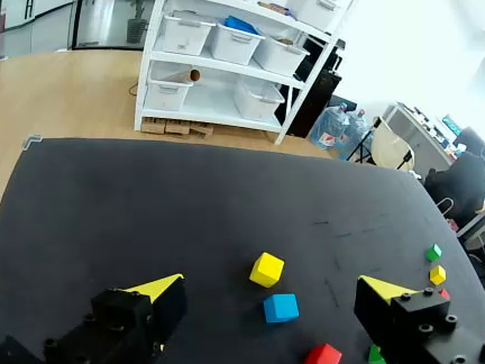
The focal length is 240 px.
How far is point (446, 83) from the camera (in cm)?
253.3
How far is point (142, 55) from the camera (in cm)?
216.0
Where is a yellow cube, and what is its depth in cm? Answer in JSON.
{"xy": [267, 270], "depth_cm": 27.7}
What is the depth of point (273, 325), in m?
0.259
